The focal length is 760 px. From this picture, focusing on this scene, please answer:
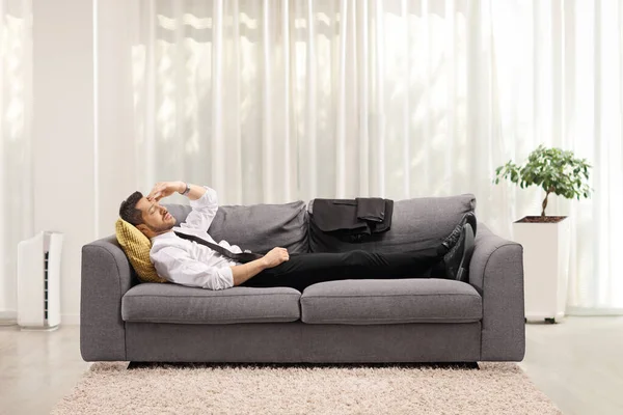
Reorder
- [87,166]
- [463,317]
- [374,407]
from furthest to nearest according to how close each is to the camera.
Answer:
[87,166]
[463,317]
[374,407]

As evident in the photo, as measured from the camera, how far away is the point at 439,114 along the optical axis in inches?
220

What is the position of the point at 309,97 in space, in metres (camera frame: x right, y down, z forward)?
(-0.01, -0.81, 5.53)

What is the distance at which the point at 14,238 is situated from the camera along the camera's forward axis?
5.50 m

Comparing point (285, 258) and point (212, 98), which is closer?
point (285, 258)

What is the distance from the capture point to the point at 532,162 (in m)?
5.19

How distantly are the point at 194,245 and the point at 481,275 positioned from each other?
151cm

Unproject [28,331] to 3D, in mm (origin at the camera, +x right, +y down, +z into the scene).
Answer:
(-1862, 817, 4969)

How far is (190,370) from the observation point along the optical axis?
369cm

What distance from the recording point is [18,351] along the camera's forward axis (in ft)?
14.4

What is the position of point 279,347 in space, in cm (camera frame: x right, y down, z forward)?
(-16, 69, 373)

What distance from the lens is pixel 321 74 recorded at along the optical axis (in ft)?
18.4

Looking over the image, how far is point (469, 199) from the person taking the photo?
14.3ft

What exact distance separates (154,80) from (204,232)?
5.87ft

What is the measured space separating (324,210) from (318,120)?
1387mm

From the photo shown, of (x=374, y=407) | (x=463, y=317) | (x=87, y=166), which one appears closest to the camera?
(x=374, y=407)

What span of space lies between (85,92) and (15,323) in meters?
1.68

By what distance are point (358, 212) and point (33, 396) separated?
1.96 m

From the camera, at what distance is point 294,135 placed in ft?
18.4

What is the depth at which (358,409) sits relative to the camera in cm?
305

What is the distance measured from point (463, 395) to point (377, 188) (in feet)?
8.19

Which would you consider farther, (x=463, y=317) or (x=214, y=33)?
(x=214, y=33)

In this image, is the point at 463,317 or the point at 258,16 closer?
the point at 463,317
